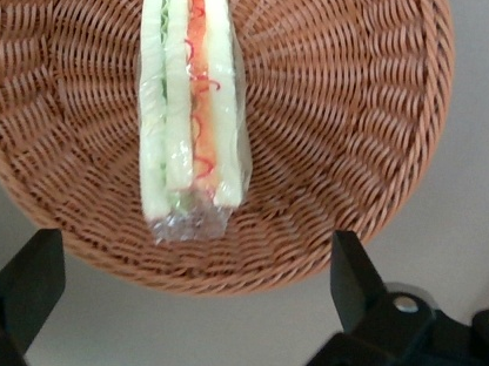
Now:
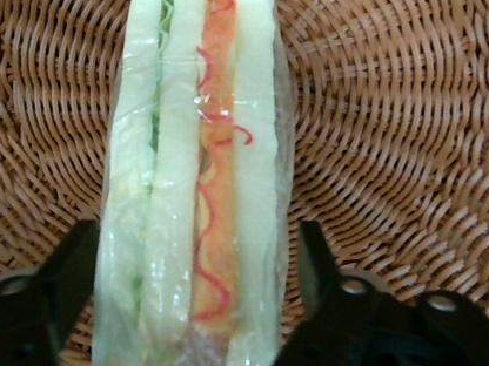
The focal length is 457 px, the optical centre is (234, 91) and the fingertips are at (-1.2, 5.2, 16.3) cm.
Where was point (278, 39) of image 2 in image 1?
[232, 31]
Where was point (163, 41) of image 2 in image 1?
[164, 38]
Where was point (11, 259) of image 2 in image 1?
[66, 201]
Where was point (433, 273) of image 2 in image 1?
[353, 183]
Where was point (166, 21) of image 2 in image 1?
[164, 26]
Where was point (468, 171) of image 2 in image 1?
[371, 113]
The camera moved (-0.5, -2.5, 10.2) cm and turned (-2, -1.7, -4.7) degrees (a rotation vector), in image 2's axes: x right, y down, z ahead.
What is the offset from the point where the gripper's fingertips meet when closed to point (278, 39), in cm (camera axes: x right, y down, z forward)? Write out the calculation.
Same point in image 1: (232, 31)
Lens distortion: small
With the camera's turn undone = (232, 31) rotated by (2, 1.7, 4.7) degrees = (251, 15)
Shift in x = 251 - 278 = -27 px
Pixels from centre = 251 - 234 = 17 px
Depth = (focal length * move right - pixels from centre * move ahead) / shift = (457 * (-0.5) - 17 * 10.2) / (-27) = (-228.5 - 173.4) / (-27) = -401.9 / (-27) = 14.9 cm
Right of the camera = (x - centre x) * depth / focal length = (278 - 234) * 14.9 / 457 = 1.4 cm
Down from the camera = (y - centre y) * depth / focal length = (39 - 91) * 14.9 / 457 = -1.7 cm
Offset = (right, down, depth) - fingertips = (1.4, -1.7, 14.9) - (-1.2, 5.2, 16.3) = (2.6, -6.9, -1.4) cm
Is that point where the fingertips would close? no
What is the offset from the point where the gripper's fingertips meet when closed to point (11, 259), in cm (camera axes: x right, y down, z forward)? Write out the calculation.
Same point in image 1: (66, 201)
Lens distortion: small
With the camera's turn undone = (66, 201) rotated by (2, 1.7, 4.7) degrees = (75, 170)
Shift in y = 170 - 259 = -89 px
Pixels from centre = 170 - 91 = 79 px
Depth = (focal length * move down - pixels from centre * move ahead) / shift = (457 * (-2.5) - 79 * 10.2) / (-89) = (-1142.5 - 805.8) / (-89) = -1948.3 / (-89) = 21.9 cm
Right of the camera = (x - centre x) * depth / focal length = (11 - 234) * 21.9 / 457 = -10.7 cm
Down from the camera = (y - centre y) * depth / focal length = (259 - 91) * 21.9 / 457 = 8.1 cm
Offset = (right, down, depth) - fingertips = (-10.7, 8.1, 21.9) - (-1.2, 5.2, 16.3) = (-9.5, 2.9, 5.6) cm
Is that point where the fingertips would close? no
